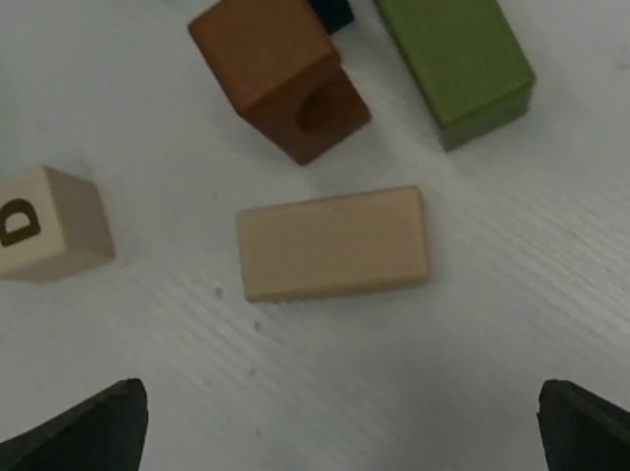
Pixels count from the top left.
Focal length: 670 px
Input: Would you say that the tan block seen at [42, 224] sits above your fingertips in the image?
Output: Yes.
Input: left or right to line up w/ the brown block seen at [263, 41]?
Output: With the gripper as reference, the brown block seen at [263, 41] sits to the left.
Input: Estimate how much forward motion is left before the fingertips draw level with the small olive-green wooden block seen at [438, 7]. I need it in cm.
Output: Moving straight along its axis, the tool tip reaches the level of the small olive-green wooden block seen at [438, 7] after 9.9 centimetres.
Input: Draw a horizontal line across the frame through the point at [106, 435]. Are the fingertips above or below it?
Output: The fingertips appear above the point at [106, 435] in the frame.
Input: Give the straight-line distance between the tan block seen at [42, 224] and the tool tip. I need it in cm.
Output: The tan block seen at [42, 224] lies roughly 11.8 centimetres from the fingertips.
